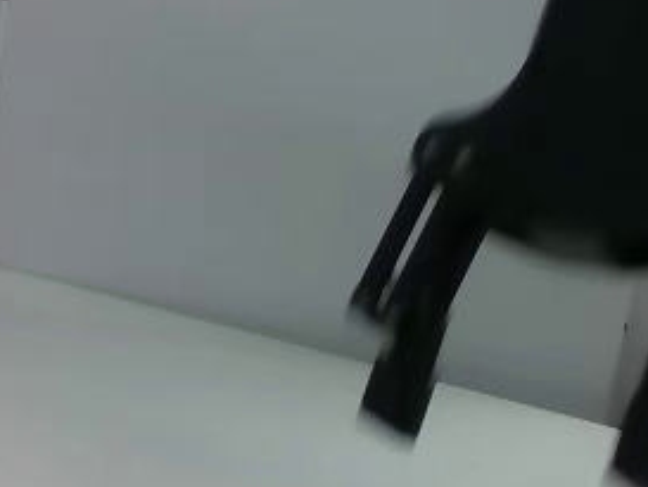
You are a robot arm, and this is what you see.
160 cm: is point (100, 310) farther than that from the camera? No.
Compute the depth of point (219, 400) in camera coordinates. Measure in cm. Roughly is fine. Somewhere near 73 cm.
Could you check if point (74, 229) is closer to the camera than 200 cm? Yes.
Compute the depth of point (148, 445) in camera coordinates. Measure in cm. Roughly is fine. 65 cm.
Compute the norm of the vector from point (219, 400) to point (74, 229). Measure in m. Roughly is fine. My estimate is 0.19 m.
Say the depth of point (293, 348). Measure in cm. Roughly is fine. It's about 84 cm away.
